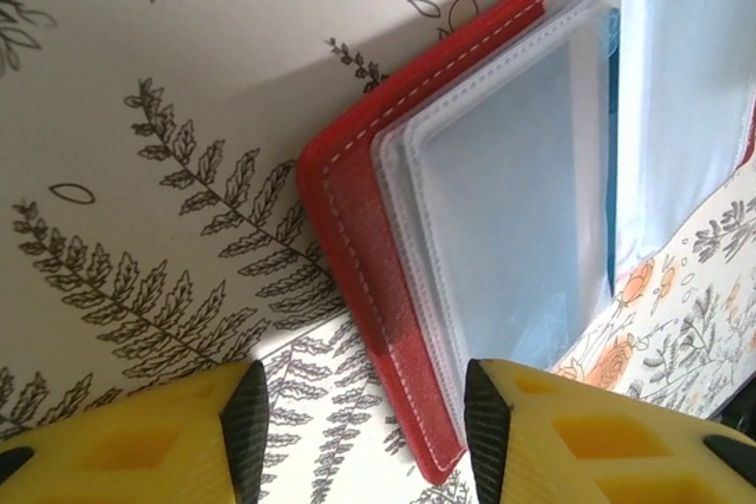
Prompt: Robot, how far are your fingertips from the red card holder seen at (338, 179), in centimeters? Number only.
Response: 3.7

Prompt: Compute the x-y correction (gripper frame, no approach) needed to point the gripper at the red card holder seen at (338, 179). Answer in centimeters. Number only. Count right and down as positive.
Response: (-0.5, -3.6)

